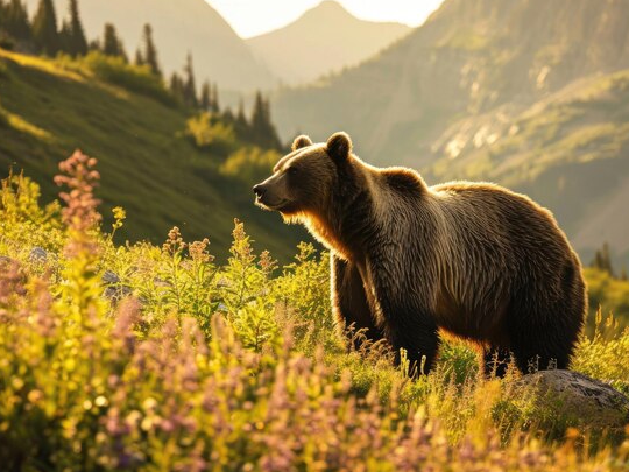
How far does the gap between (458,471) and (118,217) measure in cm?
636

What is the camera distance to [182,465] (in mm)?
3226

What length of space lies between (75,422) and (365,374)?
380cm

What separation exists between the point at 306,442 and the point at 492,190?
6.98m

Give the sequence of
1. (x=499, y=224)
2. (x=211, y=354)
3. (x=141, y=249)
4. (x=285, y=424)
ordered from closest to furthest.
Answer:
(x=285, y=424), (x=211, y=354), (x=499, y=224), (x=141, y=249)

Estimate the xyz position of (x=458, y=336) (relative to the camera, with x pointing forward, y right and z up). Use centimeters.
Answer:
(937, 173, -120)

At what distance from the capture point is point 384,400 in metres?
6.28

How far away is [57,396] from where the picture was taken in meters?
3.57

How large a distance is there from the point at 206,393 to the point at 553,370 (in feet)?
21.1

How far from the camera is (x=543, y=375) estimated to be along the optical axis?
8.51 m

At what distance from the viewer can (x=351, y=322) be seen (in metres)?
8.69

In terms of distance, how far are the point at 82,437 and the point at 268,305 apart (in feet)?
19.1

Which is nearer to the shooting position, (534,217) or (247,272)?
(247,272)

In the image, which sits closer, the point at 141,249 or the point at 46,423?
the point at 46,423

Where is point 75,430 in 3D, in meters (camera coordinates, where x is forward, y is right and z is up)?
(3.35, -1.04, -0.84)

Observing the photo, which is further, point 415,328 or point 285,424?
point 415,328

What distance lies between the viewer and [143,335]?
6.28 metres

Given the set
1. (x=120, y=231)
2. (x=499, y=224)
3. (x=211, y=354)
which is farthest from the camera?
(x=120, y=231)

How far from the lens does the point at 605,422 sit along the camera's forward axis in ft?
26.4

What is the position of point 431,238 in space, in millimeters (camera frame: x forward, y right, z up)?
(8641, 1297, -26)

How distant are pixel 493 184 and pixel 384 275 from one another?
285cm

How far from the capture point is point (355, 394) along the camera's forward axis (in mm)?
6541

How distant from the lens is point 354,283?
8.72m
